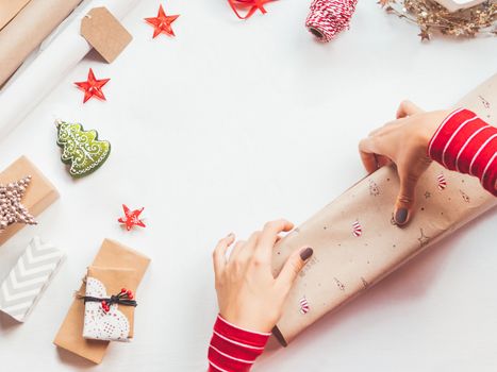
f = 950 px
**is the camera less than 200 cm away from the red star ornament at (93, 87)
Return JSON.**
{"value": true}

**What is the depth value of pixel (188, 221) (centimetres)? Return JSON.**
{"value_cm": 130.2}

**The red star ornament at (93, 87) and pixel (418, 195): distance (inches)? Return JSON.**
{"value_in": 18.8}

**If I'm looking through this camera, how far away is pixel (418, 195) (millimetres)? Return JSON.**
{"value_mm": 1198}

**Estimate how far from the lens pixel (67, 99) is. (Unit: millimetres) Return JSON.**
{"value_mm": 1336}

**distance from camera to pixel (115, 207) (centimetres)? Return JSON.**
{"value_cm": 130.6}

